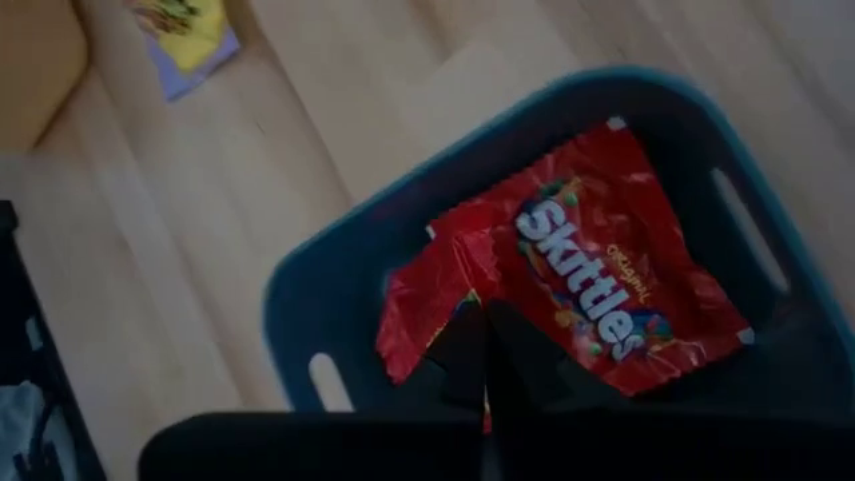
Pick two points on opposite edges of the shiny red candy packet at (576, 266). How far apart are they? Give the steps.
Real size: about 7.6 cm
Edge pixels: (520, 173), (650, 387)
Size in the image = sqrt((650 - 520)^2 + (387 - 173)^2) = 250 px
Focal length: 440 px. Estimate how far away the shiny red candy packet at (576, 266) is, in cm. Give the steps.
Distance from the camera = focal length * real size / size in the image = 440 * 7.6 / 250 = 13.4 cm
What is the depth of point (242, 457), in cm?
3.7
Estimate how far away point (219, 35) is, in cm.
22.9
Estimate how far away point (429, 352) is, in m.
0.076
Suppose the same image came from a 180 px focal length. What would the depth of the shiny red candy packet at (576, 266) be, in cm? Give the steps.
Distance from the camera = focal length * real size / size in the image = 180 * 7.6 / 250 = 5.5 cm
